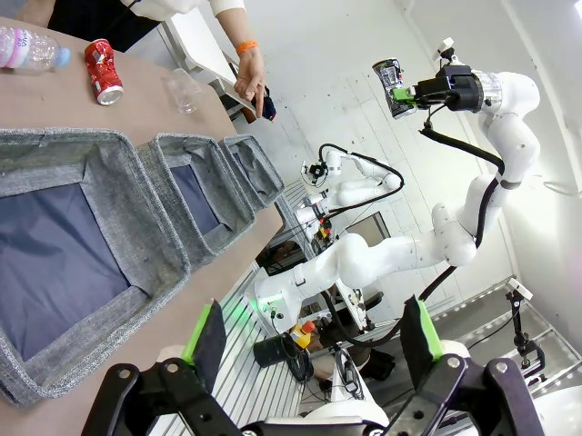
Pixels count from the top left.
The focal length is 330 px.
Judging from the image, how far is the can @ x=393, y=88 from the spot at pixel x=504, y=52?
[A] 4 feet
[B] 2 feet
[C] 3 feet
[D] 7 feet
[D]
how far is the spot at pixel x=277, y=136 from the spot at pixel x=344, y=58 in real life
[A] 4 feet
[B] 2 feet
[A]
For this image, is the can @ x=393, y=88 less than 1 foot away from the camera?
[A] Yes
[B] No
[B]
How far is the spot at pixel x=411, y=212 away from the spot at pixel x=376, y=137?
3 feet.
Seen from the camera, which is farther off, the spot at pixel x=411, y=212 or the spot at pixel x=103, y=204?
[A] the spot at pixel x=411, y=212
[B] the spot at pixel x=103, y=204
[A]
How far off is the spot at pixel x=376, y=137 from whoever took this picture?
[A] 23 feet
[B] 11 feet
[B]
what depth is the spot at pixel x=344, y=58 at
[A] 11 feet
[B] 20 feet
[A]
